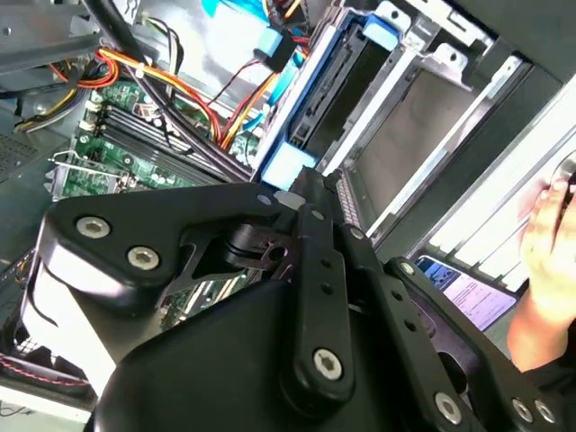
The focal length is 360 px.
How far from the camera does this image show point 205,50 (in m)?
0.317

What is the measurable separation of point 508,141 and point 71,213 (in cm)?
18.9

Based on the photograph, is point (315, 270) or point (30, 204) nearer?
point (315, 270)

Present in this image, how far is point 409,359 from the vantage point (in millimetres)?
75

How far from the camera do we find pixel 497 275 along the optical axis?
44.1 cm

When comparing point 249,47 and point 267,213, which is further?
point 249,47

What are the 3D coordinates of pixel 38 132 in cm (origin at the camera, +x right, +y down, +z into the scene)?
(-23.7, -7.7, 33.6)

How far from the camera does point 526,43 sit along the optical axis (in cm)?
15.4

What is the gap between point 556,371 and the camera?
490 mm

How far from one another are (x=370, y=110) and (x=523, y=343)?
18.69 inches

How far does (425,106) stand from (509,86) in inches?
3.98

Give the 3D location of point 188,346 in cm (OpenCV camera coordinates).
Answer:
(-1.7, 2.4, 6.3)

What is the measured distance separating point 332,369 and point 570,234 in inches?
15.39

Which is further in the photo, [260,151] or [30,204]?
[30,204]

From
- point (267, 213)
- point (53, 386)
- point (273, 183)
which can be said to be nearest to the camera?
point (267, 213)

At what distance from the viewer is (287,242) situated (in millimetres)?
114

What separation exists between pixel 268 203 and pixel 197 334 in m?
0.055

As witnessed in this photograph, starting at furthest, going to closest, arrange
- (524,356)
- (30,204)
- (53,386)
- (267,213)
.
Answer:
(524,356), (30,204), (53,386), (267,213)

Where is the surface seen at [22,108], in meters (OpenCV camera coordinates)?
(-0.251, -0.100, 0.334)

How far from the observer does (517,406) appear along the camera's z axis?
3.17 inches

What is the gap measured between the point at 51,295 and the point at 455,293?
45.8 cm

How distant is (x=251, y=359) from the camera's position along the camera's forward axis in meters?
0.066

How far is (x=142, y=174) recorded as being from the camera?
359 millimetres
